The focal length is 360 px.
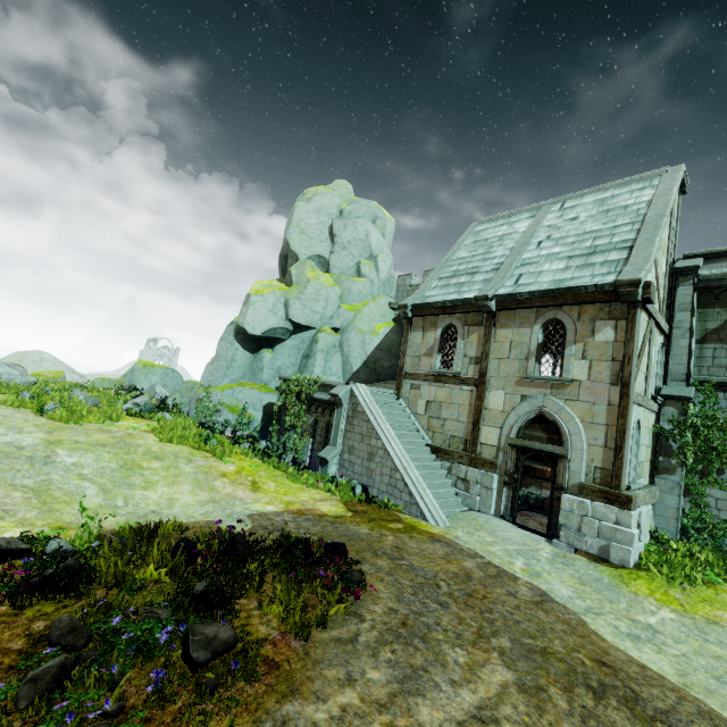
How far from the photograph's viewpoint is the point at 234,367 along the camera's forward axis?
20922 millimetres

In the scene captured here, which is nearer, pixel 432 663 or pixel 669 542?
pixel 432 663

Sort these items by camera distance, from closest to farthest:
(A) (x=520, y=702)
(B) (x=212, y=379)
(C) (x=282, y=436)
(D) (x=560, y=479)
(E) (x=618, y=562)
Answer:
(A) (x=520, y=702) < (E) (x=618, y=562) < (D) (x=560, y=479) < (C) (x=282, y=436) < (B) (x=212, y=379)

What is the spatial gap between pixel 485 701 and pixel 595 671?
2.04m

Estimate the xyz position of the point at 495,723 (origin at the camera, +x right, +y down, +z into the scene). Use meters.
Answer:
(1.50, 4.07, 4.12)

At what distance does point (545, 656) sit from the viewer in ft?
17.7

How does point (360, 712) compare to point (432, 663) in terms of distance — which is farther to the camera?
point (432, 663)

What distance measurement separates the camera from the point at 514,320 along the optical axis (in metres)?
12.7

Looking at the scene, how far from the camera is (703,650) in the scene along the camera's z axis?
6227 millimetres

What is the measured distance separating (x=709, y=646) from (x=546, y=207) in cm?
1583

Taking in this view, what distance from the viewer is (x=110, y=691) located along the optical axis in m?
3.69

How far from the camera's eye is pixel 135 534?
6723mm

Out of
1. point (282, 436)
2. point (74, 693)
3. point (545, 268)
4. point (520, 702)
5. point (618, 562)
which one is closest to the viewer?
point (74, 693)

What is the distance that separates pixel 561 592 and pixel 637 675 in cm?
229

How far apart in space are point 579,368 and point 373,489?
7.61m

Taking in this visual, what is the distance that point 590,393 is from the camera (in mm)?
10594

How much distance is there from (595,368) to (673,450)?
4614mm

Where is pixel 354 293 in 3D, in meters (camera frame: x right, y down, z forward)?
(-0.54, -4.44, 23.09)

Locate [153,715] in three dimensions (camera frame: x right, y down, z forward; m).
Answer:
(-2.04, 3.42, 3.54)

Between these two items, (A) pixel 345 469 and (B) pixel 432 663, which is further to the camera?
(A) pixel 345 469

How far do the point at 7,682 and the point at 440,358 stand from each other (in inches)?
529

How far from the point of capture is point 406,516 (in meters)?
11.0

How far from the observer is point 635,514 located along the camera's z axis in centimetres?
933
